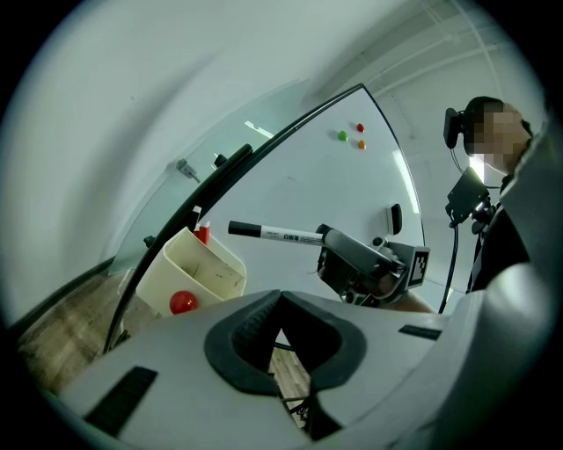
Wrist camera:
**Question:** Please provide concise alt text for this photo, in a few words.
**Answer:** Robotic gripper holding a marker near a whiteboard

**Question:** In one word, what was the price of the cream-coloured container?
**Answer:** Unknown

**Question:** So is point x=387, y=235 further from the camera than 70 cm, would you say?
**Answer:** No.

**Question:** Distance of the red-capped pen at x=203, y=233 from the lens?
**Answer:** 16.7 cm.

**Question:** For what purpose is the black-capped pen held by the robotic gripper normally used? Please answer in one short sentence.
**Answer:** It is normally used for writing or drawing on a whiteboard.

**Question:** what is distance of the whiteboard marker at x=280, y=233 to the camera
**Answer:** 16.5 cm.

